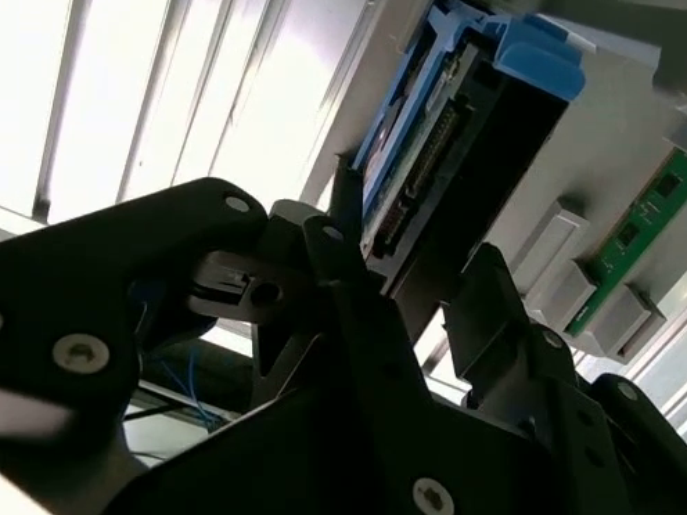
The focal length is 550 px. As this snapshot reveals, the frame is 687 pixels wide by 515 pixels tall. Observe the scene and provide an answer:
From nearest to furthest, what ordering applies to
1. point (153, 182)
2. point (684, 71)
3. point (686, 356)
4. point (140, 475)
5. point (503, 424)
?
point (140, 475), point (503, 424), point (684, 71), point (153, 182), point (686, 356)

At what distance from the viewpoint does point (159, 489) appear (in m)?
0.061

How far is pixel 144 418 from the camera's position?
49.60 inches

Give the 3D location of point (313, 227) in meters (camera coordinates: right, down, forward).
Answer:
(-0.006, -0.006, 0.117)

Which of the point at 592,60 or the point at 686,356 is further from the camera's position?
the point at 686,356

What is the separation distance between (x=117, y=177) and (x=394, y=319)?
0.241m

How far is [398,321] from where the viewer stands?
0.305 ft

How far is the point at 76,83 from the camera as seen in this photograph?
270 millimetres

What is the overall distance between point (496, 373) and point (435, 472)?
5.5 centimetres

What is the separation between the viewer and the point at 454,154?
0.116 metres

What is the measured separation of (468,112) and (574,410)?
2.41 inches

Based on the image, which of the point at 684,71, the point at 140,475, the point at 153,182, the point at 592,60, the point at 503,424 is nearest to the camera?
the point at 140,475

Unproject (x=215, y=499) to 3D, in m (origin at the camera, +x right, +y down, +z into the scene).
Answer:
(-0.015, 0.028, 0.062)

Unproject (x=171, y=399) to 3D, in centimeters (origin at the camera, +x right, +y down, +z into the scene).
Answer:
(-37.5, 31.0, 120.3)

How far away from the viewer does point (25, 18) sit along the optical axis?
25.7 centimetres

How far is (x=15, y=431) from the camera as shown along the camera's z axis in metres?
0.064

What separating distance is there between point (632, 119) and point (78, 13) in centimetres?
26.0

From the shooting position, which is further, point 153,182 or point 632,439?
point 153,182

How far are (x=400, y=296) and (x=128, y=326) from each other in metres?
0.074

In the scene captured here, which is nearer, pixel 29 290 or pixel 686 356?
pixel 29 290

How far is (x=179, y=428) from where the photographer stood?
1.272 metres

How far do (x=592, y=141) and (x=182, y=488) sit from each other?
25.3 centimetres

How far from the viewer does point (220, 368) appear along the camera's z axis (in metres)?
1.362
